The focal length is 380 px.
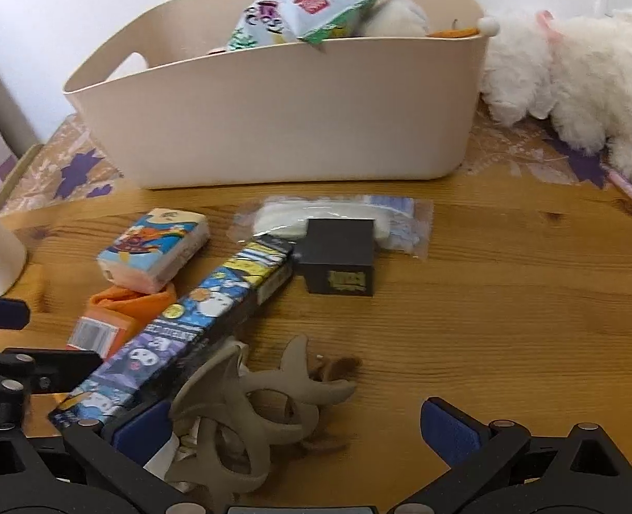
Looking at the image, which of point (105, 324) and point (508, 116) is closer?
point (105, 324)

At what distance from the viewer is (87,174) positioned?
346mm

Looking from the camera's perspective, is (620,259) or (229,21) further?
(229,21)

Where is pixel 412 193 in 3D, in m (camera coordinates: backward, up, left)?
(-0.264, 0.045, -0.067)

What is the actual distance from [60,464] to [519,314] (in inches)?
8.95

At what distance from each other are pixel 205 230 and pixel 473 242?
0.18 metres

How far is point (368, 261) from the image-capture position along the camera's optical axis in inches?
7.83

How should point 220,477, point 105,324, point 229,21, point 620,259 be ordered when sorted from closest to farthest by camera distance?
point 220,477 < point 105,324 < point 620,259 < point 229,21

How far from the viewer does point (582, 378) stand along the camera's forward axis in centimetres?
17.5

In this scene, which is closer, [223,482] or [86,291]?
[223,482]

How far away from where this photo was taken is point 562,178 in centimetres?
26.4

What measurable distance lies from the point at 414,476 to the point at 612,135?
0.32 m

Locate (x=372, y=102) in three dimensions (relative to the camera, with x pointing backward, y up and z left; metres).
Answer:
(-0.206, 0.088, -0.032)

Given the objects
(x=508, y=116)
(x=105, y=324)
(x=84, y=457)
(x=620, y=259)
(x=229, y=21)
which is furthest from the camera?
(x=229, y=21)

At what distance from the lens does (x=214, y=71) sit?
0.19 metres

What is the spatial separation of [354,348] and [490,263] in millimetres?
103

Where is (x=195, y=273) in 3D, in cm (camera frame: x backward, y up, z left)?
(-24.7, -0.9, 7.9)

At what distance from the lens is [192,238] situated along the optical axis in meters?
0.24

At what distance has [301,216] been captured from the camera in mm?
237

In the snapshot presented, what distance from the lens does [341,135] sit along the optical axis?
231 millimetres

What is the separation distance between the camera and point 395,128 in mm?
224

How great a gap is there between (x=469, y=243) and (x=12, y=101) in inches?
25.62

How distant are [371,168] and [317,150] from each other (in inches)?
1.53
